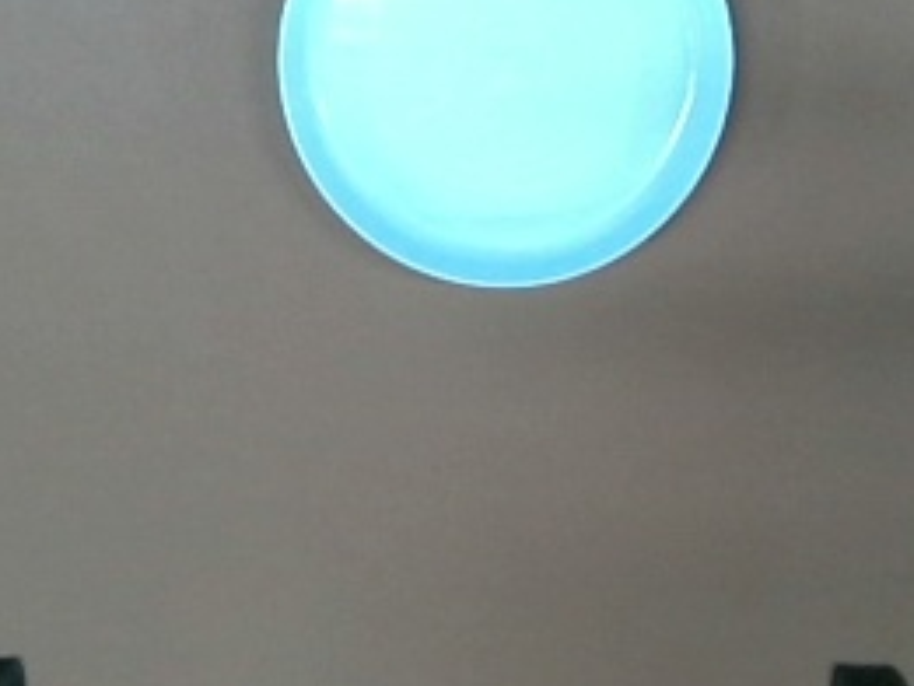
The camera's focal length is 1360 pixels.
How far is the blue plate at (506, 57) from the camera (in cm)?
56.3
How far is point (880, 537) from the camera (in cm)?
60.8
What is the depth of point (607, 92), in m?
0.568
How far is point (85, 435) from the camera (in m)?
0.601
